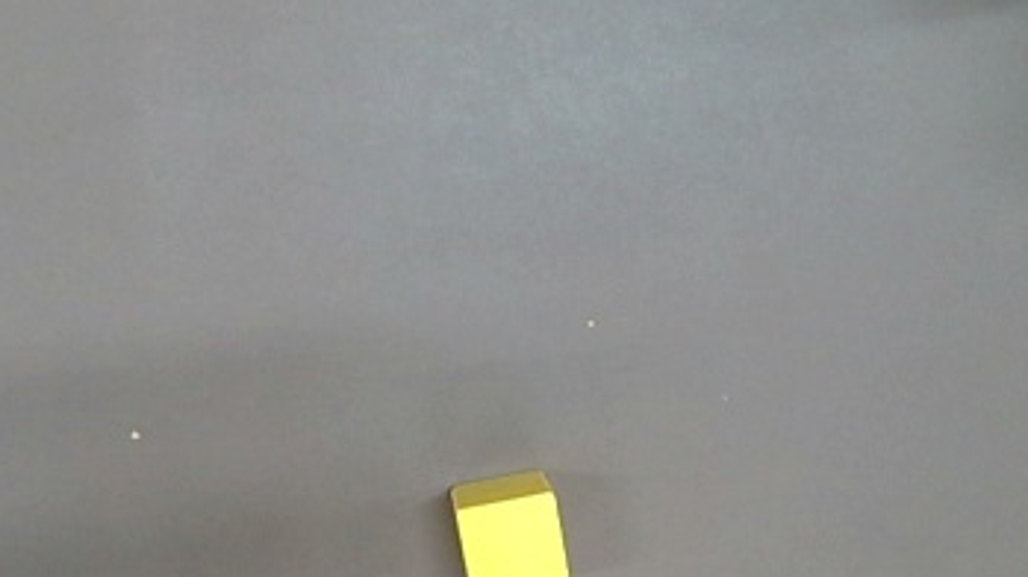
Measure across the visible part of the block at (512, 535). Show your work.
Actual size ≈ 5.2 cm
Edge pixels: (457, 547), (561, 526)
Size in the image = √((561 - 457)² + (547 - 526)²) = 106 px
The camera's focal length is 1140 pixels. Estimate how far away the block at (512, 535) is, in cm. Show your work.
Depth = focal length × actual size / size in the image = 1140 × 5.2 / 106 = 55.9 cm
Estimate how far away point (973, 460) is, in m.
0.61
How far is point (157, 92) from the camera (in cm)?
57.8
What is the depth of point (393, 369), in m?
0.60
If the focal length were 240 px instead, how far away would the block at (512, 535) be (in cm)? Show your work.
Depth = focal length × actual size / size in the image = 240 × 5.2 / 106 = 11.8 cm
